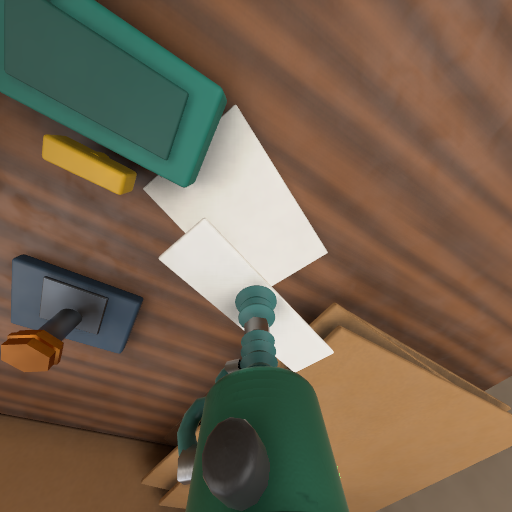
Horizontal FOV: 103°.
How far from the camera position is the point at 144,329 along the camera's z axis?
296mm

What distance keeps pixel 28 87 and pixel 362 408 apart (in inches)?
18.15

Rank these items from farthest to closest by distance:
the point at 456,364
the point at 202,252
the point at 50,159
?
the point at 456,364 > the point at 50,159 > the point at 202,252

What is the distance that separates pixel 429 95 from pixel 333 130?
85 mm

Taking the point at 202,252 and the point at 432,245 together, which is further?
the point at 432,245

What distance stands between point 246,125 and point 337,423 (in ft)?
1.277

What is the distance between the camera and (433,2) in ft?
0.499

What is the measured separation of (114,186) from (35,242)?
0.153 metres

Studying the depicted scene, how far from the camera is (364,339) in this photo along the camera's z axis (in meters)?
0.220

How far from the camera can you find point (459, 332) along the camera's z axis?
322mm

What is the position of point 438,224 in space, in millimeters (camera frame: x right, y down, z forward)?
(212, -37, 235)

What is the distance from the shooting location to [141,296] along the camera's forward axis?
0.269m

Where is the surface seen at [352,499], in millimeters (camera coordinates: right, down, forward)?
(199, 502, 416)

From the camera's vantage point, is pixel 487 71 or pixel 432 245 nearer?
pixel 487 71

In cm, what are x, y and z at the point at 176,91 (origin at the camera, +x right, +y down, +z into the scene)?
(-5.5, -11.5, 14.1)

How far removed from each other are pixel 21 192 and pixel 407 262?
440 mm

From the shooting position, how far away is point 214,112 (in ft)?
0.497

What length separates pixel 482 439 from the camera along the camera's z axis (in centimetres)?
33.3

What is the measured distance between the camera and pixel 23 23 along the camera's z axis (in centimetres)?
12.3

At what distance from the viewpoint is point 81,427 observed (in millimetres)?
417

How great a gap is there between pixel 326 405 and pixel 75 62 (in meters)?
0.407

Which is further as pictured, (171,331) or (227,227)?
(171,331)

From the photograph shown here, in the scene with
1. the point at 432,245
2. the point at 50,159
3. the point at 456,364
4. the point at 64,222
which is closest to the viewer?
the point at 50,159
